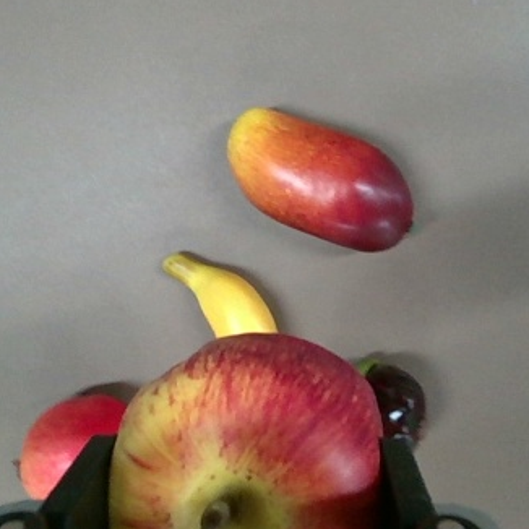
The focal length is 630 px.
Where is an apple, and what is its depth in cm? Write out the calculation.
Position in the image: (244, 471)
Opposite edges: (111, 481), (378, 481)
Span in the image = 378 - 111 = 267 px
Physical span ≈ 6.0 cm
Depth = focal length · physical span / span in the image = 630 · 6.0 / 267 = 14.2 cm
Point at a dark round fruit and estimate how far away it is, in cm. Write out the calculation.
Position in the image: (399, 393)
Opposite edges: (388, 365), (413, 442)
Span in the image = √((413 - 388)² + (442 - 365)²) = 81 px
Physical span ≈ 4.9 cm
Depth = focal length · physical span / span in the image = 630 · 4.9 / 81 = 38.1 cm
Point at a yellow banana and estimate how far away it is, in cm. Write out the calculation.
Position in the image: (234, 309)
Opposite edges: (201, 310), (242, 278)
Span in the image = √((242 - 201)² + (310 - 278)²) = 52 px
Physical span ≈ 3.3 cm
Depth = focal length · physical span / span in the image = 630 · 3.3 / 52 = 40.0 cm
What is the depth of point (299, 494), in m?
0.135
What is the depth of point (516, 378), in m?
0.426
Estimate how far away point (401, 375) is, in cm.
39.6
